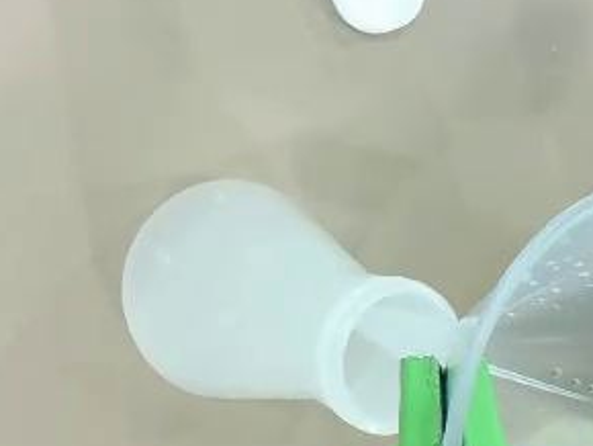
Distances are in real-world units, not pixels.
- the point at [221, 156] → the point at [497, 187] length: 173 millimeters.
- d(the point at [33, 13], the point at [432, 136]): 225 millimeters.
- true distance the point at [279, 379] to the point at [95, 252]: 134 millimeters.
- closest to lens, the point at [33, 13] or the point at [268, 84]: The point at [33, 13].
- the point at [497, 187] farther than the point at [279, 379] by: 185 millimeters.
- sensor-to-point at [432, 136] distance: 413 millimeters.
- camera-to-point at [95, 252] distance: 341 millimeters.
